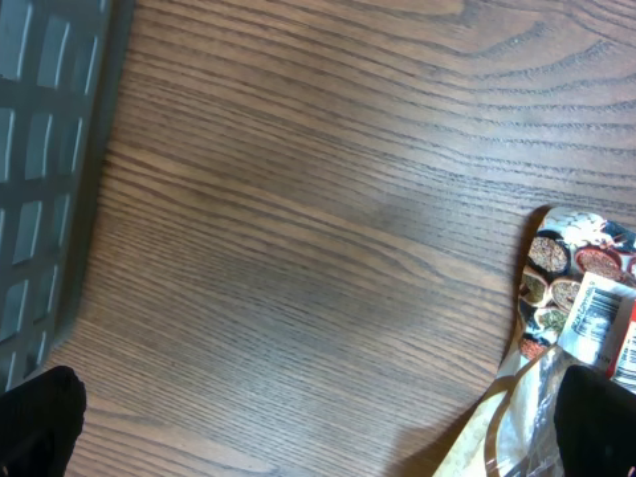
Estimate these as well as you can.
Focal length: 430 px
Operator: Pixel column 335, row 195 is how far from the camera? No need to be exact.
Robot: 23cm
Operator: Tell me how far into the scene pixel column 432, row 121 sits, measured from the camera. No need to be exact.
Robot: 22cm
Operator: Find the distance between pixel column 428, row 415 and the camera. No need to be exact.
Robot: 25cm
Operator: depth from camera for pixel column 137, row 331
No need to be exact.
Robot: 26cm
Operator: What depth would a depth sensor at the camera report for pixel column 296, row 158? No need to be exact.
Robot: 23cm
Operator: Report the depth value at pixel column 500, row 403. No need to be exact.
Robot: 24cm
Operator: Find the depth of pixel column 147, row 297. No need to be exact.
Robot: 26cm
Operator: Calculate the distance from pixel column 335, row 195 to pixel column 432, row 121. No need to be exact.
Robot: 6cm
